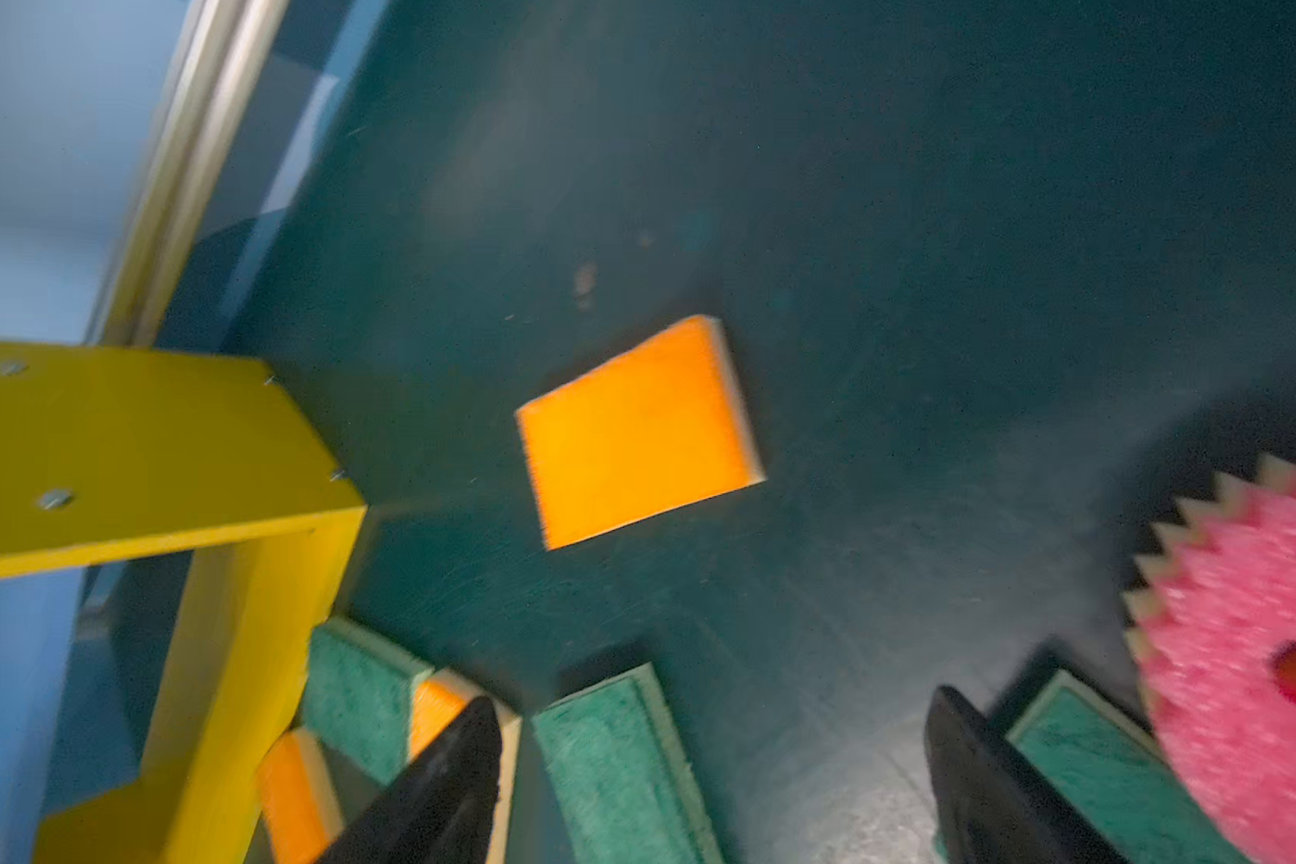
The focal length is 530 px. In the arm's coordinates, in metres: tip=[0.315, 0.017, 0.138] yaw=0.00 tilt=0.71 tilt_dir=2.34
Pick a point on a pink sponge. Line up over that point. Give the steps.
Pink sponge: at (1289, 641)
Spot straight below the gripper: (865, 561)
Error right in the image ≈ 0.105 m
Error up in the image ≈ 0.001 m
Image right, in the arm's axes = (cos(yaw), sin(yaw)) = (cos(0.00), sin(0.00)) = (1.000, 0.000)
Image up, in the arm's axes = (-sin(yaw), cos(yaw)) = (0.000, 1.000)
Move = error right × image right + error up × image up = 0.105 × (1.000, 0.000) + 0.001 × (0.000, 1.000) = (0.105, 0.001) m
Goal = tip + move = (0.315, 0.017) + (0.105, 0.001) = (0.420, 0.018) m
Distance to move = √(0.105² + 0.001²) = 0.105 m
Lined up before moving (within 0.02 m)? 0.105 ≥ 0.02, so no
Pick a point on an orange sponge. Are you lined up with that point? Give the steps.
Orange sponge: at (638, 442)
Spot straight below the gripper: (865, 561)
Error right in the image ≈ -0.094 m
Error up in the image ≈ 0.043 m
Image right, in the arm's axes = (cos(yaw), sin(yaw)) = (cos(0.00), sin(0.00)) = (1.000, 0.000)
Image up, in the arm's axes = (-sin(yaw), cos(yaw)) = (0.000, 1.000)
Move = error right × image right + error up × image up = -0.094 × (1.000, 0.000) + 0.043 × (0.000, 1.000) = (-0.094, 0.043) m
Goal = tip + move = (0.315, 0.017) + (-0.094, 0.043) = (0.221, 0.060) m
Distance to move = √((-0.094)² + 0.043²) = 0.103 m
Lined up (within 0.02 m)? 0.103 ≥ 0.02, so no
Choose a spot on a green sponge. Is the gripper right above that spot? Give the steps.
Green sponge: at (606, 736)
Spot straight below the gripper: (865, 561)
Error right in the image ≈ -0.114 m
Error up in the image ≈ -0.085 m
Image right, in the arm's axes = (cos(yaw), sin(yaw)) = (cos(0.00), sin(0.00)) = (1.000, 0.000)
Image up, in the arm's axes = (-sin(yaw), cos(yaw)) = (0.000, 1.000)
Move = error right × image right + error up × image up = -0.114 × (1.000, 0.000) + (-0.085) × (0.000, 1.000) = (-0.114, -0.085) m
Goal = tip + move = (0.315, 0.017) + (-0.114, -0.085) = (0.201, -0.068) m
Distance to move = √((-0.114)² + (-0.085)²) = 0.142 m
Lined up (within 0.02 m)? 0.142 ≥ 0.02, so no
